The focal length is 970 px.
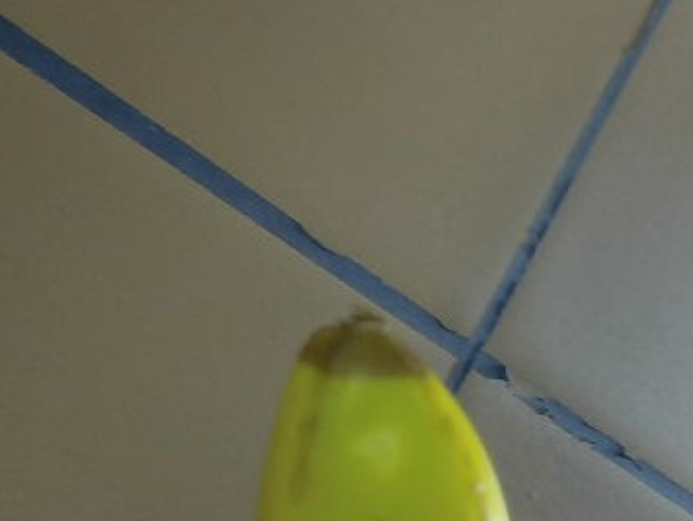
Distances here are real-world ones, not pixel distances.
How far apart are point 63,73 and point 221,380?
13.5cm

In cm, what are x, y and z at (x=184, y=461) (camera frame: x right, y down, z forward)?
(-6.4, 7.9, 38.8)

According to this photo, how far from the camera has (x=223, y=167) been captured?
36.8 centimetres

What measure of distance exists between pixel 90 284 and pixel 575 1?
0.825 feet

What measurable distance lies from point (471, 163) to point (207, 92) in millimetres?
130

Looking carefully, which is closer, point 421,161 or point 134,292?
point 134,292

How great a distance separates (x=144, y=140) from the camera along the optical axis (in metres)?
0.350

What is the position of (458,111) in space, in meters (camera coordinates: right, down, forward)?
(0.049, -0.065, 0.419)

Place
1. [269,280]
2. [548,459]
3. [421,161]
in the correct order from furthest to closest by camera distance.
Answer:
[548,459], [421,161], [269,280]

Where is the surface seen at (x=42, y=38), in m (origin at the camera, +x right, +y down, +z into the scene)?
(-0.104, -0.076, 0.324)

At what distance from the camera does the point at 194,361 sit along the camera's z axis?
0.380 meters

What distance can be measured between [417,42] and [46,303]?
182 mm

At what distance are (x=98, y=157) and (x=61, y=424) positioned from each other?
0.099m

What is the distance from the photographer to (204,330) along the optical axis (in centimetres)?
38.0

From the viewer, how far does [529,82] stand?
0.436 meters

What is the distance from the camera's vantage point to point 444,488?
153 millimetres

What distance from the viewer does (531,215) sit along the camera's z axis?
1.487 ft

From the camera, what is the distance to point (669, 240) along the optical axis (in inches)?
19.91

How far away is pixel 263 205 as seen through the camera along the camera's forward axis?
1.249 feet

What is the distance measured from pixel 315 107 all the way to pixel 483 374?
0.514 feet

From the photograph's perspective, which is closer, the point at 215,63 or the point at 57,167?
the point at 57,167

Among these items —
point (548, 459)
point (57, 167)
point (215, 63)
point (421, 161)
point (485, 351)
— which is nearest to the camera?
point (57, 167)

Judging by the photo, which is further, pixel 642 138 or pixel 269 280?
pixel 642 138
